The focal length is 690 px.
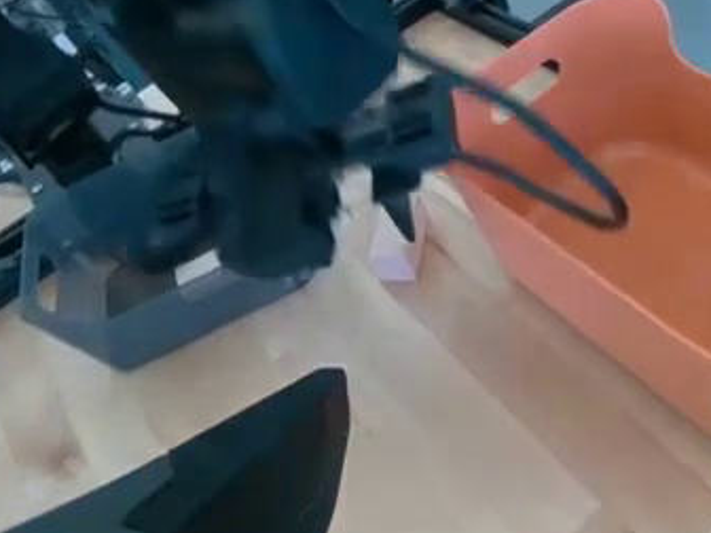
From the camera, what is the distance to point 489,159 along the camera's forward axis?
1.390 ft

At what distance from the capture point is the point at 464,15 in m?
0.65

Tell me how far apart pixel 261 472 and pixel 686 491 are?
31.7 cm

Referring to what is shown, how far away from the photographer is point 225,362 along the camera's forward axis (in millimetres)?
505

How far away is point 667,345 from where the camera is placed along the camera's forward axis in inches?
10.96

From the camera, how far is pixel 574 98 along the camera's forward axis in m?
0.44

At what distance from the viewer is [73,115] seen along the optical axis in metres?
0.60

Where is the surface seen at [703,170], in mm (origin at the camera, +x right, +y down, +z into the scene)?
(239, -67, 438)

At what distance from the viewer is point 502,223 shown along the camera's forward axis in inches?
14.29

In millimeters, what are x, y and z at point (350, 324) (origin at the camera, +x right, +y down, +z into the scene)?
(-2, 41, 483)

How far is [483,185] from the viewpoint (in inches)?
17.56

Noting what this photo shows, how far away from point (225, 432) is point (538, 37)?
38.6 centimetres

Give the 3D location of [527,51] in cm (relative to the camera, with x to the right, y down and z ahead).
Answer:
(10.7, -13.3, 41.5)

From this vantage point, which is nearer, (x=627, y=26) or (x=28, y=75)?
(x=627, y=26)

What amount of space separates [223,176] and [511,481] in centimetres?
22.0

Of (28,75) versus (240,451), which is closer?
(240,451)

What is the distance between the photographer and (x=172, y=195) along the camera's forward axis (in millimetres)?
405

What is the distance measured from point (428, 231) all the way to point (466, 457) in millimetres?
186

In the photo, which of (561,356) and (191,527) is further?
(561,356)

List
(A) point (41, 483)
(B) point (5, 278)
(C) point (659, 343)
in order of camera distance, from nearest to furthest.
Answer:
(C) point (659, 343)
(A) point (41, 483)
(B) point (5, 278)

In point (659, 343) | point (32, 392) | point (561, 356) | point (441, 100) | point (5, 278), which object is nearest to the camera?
point (659, 343)

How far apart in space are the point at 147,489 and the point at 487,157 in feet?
1.25

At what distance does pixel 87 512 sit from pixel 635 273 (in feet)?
1.32
